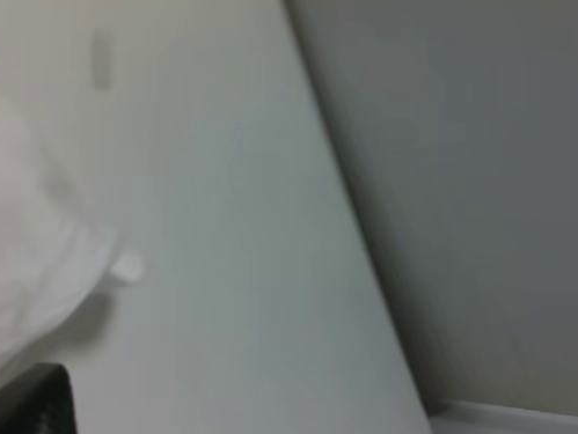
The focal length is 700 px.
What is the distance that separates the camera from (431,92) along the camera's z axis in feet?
1.808

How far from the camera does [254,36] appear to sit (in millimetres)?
524

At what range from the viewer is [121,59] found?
1.409ft

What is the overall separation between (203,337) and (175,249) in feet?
0.206

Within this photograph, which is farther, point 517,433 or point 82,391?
point 517,433

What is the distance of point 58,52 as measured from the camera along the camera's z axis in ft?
1.305

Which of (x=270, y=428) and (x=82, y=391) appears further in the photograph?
(x=270, y=428)

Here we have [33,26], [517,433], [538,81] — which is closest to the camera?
[33,26]

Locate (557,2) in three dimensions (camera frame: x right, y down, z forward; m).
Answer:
(0.179, -0.143, 0.470)

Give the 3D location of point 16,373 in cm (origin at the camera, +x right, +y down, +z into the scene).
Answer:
(-13.9, 8.0, 37.0)

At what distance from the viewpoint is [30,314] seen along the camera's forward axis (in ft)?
1.241

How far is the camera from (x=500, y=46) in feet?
1.654

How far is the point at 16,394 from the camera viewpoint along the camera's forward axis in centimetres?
10.8

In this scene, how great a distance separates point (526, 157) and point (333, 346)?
21.6 centimetres

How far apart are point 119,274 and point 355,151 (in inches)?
10.66

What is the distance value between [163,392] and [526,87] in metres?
0.330

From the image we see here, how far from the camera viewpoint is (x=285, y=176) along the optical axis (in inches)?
21.46

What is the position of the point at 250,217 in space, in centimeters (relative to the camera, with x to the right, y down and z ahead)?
(-2.8, 0.0, 51.3)

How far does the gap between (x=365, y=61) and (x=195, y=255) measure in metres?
0.219

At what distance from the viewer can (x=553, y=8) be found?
47.3cm

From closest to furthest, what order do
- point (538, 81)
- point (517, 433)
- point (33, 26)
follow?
1. point (33, 26)
2. point (538, 81)
3. point (517, 433)

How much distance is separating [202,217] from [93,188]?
8.5 cm
